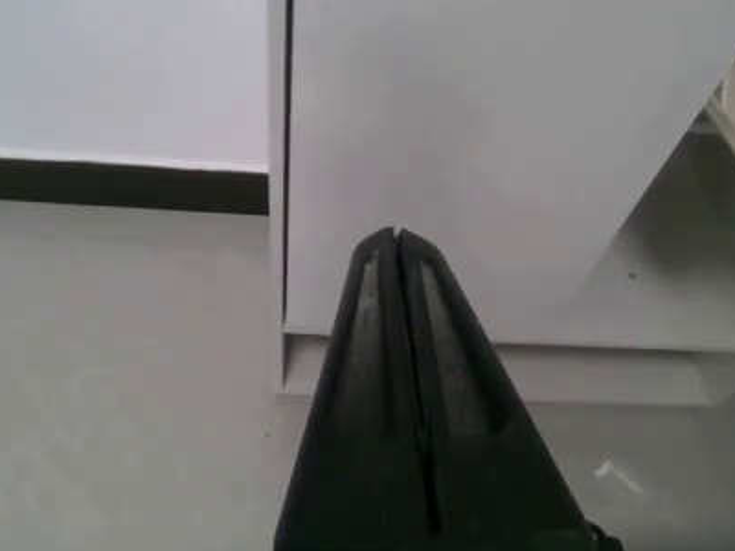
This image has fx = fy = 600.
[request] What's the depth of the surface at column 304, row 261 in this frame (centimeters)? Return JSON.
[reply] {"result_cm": 44.8}
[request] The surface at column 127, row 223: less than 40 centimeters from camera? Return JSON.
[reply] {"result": false}
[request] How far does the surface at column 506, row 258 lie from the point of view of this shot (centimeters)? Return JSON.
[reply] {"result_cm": 45.9}
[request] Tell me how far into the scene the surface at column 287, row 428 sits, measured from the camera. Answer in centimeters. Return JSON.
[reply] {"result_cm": 62.3}
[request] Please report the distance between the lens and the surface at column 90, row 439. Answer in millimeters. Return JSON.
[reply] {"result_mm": 586}
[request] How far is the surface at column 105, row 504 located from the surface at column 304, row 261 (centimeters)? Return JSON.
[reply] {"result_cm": 32.1}
